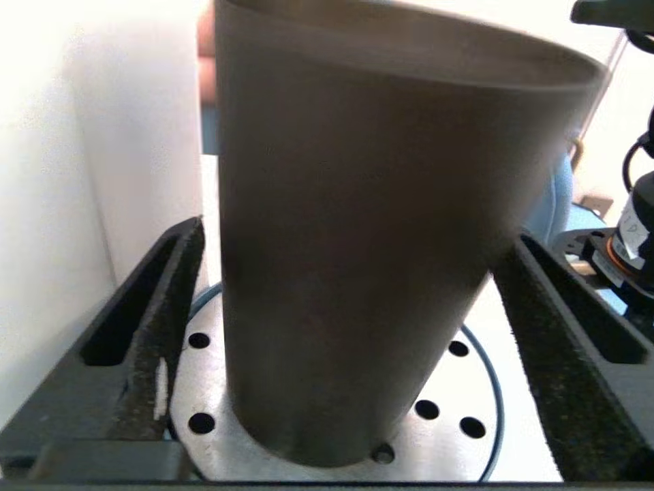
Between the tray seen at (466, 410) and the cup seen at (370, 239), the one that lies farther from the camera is the tray.
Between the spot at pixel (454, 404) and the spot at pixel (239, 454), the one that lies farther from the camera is the spot at pixel (454, 404).
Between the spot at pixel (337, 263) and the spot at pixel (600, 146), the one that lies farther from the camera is the spot at pixel (600, 146).
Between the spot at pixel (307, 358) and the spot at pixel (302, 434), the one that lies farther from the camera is the spot at pixel (302, 434).
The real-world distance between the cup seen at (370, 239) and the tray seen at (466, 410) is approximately 10.9 cm.
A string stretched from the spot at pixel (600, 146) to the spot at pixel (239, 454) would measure 137.3 cm.
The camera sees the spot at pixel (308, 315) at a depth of 10.0 cm.
